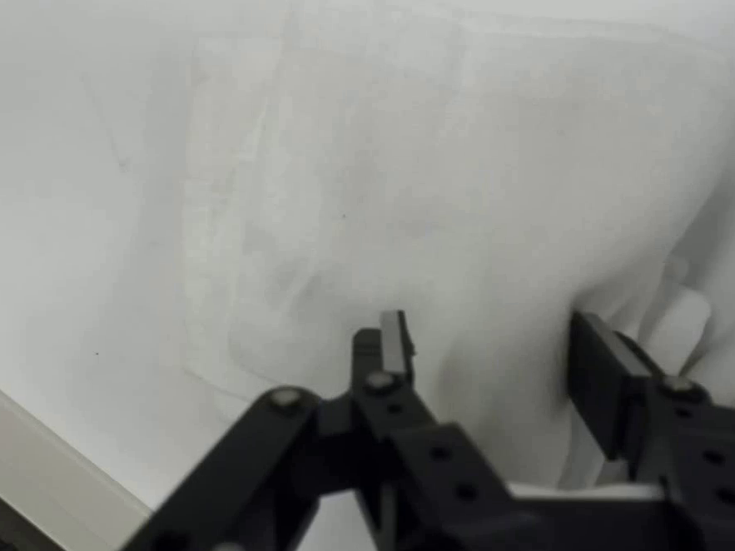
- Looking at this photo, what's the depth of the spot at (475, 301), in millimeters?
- 181 millimeters
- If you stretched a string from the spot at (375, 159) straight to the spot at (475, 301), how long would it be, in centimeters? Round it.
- 6 centimeters
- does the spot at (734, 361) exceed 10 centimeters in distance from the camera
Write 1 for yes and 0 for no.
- 1
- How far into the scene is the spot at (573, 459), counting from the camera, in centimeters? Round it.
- 18 centimeters
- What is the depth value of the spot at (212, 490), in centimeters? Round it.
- 9 centimeters
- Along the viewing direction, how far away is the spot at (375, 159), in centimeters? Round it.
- 20 centimeters
